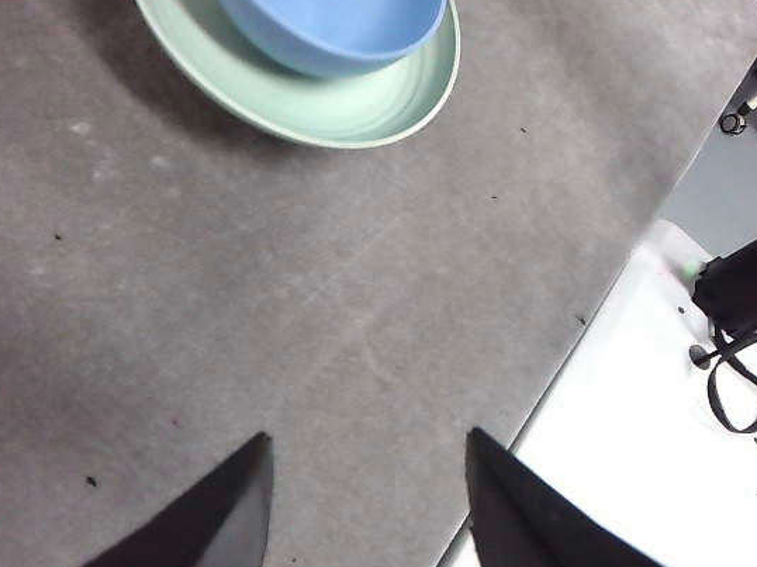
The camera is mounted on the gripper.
- For the gripper to line up with the plate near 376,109, what vertical move in the gripper's frame is needed?
[A] up 4 cm
[B] down 4 cm
- A
- how far r the fingers from the bowl near 331,17
[A] 75 cm
[B] 18 cm
[C] 9 cm
[D] 37 cm
- D
- How far should I advance the hand so its fingertips are level with the plate?
[A] 53 cm
[B] 80 cm
[C] 35 cm
[D] 23 cm
- C
